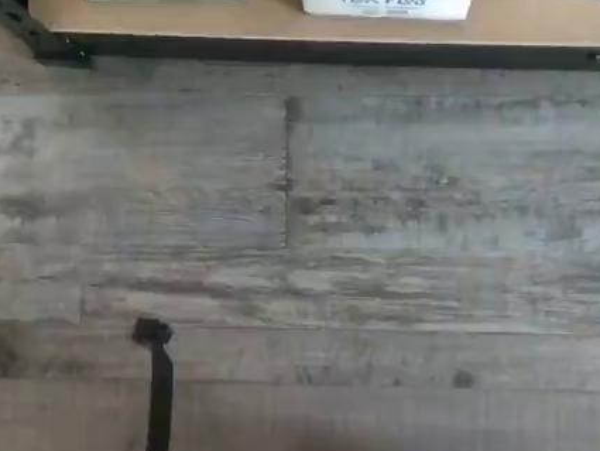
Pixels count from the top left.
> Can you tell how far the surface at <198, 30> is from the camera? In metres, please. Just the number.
0.682
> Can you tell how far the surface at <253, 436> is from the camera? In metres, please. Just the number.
0.733
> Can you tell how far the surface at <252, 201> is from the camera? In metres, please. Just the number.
0.749
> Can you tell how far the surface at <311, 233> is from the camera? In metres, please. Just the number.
0.742
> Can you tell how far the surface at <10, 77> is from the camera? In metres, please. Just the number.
0.774
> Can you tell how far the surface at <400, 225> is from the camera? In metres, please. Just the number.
0.737
